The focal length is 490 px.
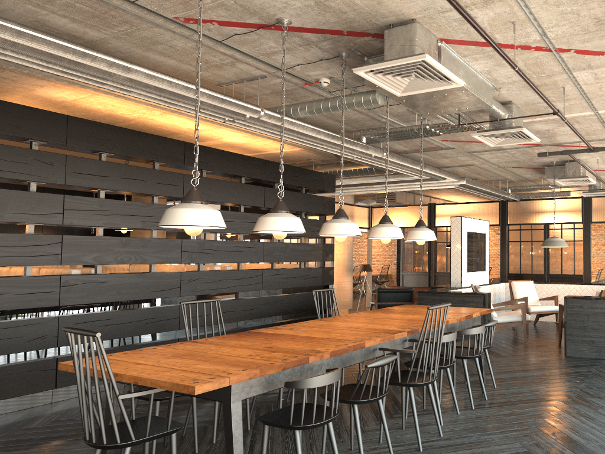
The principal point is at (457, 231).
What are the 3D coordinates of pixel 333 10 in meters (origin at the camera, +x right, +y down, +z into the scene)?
(-0.88, -1.54, 3.43)

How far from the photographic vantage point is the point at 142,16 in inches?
137

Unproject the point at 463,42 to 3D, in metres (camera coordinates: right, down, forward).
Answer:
(0.04, -1.52, 3.93)

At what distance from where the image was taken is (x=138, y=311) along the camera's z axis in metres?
5.32

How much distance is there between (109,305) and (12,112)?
1999mm

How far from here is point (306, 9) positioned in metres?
3.41

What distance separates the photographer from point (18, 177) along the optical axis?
439 centimetres

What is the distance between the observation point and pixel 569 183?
8952 millimetres

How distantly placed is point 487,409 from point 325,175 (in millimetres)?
5036

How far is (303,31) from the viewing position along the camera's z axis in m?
3.74

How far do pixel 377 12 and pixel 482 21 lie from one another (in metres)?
0.76

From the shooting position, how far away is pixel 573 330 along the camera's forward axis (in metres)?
6.82

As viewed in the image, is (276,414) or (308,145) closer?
(276,414)

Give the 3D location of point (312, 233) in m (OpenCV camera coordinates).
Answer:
(-2.31, 0.02, 7.76)

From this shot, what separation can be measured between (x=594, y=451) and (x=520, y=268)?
9202mm

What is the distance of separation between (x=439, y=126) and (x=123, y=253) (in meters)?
3.65

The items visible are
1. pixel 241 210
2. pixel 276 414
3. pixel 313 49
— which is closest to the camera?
pixel 276 414

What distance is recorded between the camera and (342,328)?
4094mm

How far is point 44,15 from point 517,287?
7981 mm

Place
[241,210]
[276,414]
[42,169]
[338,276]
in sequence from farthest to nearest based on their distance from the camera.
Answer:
[338,276] → [241,210] → [42,169] → [276,414]

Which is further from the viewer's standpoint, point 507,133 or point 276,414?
point 507,133

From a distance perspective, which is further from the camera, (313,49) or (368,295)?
(368,295)

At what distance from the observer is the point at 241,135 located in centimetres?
701
